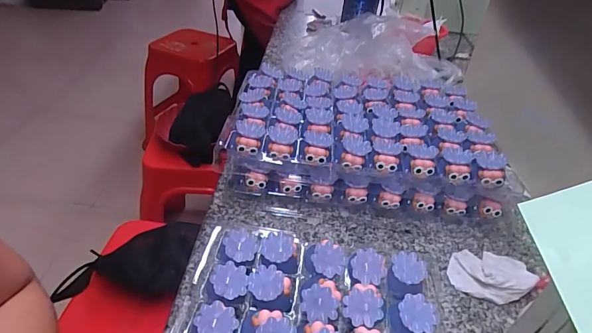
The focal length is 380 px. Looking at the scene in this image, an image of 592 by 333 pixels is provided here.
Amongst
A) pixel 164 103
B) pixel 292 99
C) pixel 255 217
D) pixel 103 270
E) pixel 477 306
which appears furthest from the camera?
pixel 164 103

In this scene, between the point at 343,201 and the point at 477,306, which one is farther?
the point at 343,201

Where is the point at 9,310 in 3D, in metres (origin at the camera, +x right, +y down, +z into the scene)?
(-0.214, 0.107, 0.287)

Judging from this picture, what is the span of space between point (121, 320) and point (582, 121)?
86.1 centimetres

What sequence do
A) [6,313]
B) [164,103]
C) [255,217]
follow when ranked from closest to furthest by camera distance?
[6,313]
[255,217]
[164,103]

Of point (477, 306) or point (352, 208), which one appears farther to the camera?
point (352, 208)

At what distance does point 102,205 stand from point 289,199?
4.694 ft

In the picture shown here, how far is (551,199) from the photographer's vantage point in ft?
0.74

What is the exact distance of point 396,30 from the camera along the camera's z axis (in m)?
0.92

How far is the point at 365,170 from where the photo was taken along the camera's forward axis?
516 millimetres

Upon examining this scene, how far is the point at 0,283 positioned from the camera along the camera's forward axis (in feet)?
0.95

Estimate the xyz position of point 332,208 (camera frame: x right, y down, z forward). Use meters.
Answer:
(0.051, 0.060, 0.546)

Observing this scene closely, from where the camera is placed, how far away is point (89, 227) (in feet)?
5.21

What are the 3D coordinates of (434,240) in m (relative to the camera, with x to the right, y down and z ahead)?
(0.192, 0.103, 0.532)

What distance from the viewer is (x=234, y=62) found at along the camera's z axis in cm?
211.4

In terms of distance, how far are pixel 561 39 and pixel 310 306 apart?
59.7 cm

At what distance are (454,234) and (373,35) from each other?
1.698 feet

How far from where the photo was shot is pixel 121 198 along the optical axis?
1.79 meters

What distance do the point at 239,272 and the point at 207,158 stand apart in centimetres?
69.0

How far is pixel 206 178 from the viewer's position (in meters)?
1.05

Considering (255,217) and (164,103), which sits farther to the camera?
(164,103)

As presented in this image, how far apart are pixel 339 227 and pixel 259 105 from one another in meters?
0.22

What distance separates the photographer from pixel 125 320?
2.178 feet
